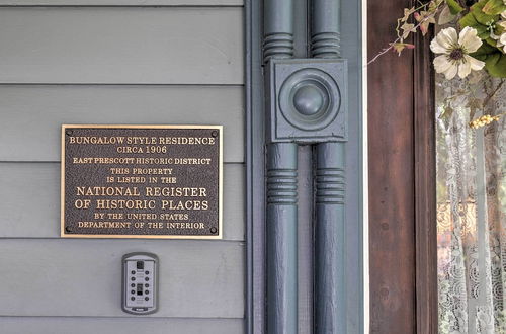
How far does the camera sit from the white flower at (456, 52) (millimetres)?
1095 millimetres
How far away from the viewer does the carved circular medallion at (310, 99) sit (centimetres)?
114.0 centimetres
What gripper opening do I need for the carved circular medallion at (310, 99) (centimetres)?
9.7 centimetres
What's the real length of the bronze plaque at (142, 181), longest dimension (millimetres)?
258 millimetres
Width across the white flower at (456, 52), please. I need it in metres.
0.082 metres
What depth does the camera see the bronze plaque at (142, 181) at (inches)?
46.2 inches
